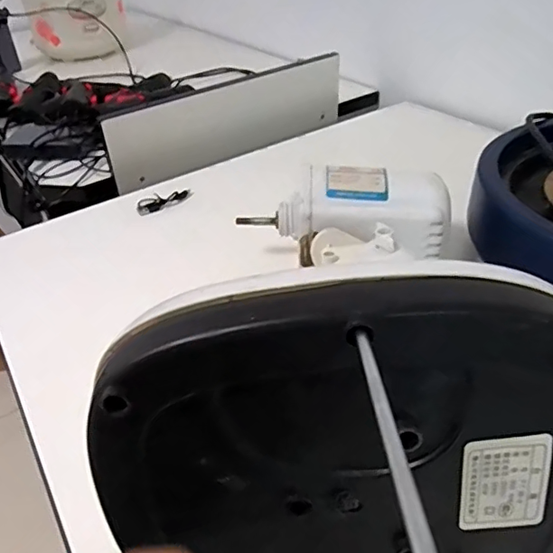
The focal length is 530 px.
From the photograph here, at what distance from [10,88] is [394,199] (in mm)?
844

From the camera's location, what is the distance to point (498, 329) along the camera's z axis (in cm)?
19.8

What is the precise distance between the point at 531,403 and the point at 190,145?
0.645 m

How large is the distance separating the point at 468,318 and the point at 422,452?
0.201 ft

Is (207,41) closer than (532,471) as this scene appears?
No

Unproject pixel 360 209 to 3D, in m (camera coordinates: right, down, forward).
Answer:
(0.071, -0.057, 0.452)

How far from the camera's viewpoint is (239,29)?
5.047 feet

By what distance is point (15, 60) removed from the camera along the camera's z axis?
44.82 inches

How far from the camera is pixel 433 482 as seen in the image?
0.232m

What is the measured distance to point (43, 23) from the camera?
109.2 cm

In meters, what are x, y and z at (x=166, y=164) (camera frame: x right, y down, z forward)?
(-0.161, -0.164, 0.764)

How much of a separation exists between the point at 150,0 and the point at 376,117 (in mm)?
892

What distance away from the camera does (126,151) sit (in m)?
0.703

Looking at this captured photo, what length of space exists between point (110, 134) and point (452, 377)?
586 mm

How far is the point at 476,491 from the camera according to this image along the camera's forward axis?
23.2 cm

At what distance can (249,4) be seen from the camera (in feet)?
4.901

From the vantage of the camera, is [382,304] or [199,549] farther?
[199,549]

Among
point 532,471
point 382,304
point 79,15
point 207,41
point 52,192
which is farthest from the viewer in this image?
point 207,41

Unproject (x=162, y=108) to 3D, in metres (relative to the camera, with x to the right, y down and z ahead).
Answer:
(-0.154, -0.225, 0.696)

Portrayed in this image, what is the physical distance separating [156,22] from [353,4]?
59.4 cm

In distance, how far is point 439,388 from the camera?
0.210m

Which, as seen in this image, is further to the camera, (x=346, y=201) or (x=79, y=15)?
(x=79, y=15)

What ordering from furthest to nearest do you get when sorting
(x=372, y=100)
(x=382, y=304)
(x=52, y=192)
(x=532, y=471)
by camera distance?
1. (x=372, y=100)
2. (x=52, y=192)
3. (x=532, y=471)
4. (x=382, y=304)
